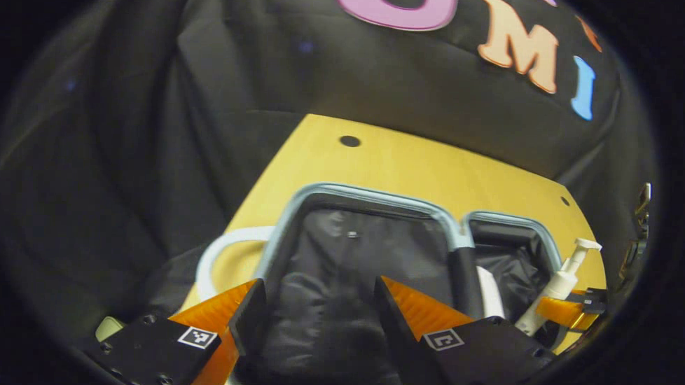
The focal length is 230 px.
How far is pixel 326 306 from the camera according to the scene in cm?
20.4

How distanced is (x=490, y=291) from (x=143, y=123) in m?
0.806

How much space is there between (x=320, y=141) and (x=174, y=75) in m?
0.462

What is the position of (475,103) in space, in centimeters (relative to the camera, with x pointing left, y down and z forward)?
(-37.5, -27.7, 49.7)

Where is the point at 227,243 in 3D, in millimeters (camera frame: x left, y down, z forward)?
(131, 68, 226)

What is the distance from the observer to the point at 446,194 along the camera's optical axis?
0.444m

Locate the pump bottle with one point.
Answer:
[559,284]

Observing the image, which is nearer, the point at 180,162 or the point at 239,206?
the point at 180,162

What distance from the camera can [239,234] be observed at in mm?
239

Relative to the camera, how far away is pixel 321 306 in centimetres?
20.3

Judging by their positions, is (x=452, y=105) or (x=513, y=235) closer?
(x=513, y=235)

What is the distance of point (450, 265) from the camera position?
245 millimetres

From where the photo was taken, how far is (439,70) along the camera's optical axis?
1.472 ft

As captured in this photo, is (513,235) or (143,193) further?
(143,193)

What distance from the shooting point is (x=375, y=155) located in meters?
0.510

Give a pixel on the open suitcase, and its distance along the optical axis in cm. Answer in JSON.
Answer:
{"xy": [366, 201], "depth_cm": 30.2}

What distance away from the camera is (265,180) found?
390 millimetres

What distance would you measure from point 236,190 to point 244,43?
573 millimetres

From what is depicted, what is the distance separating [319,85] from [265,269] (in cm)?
52.7
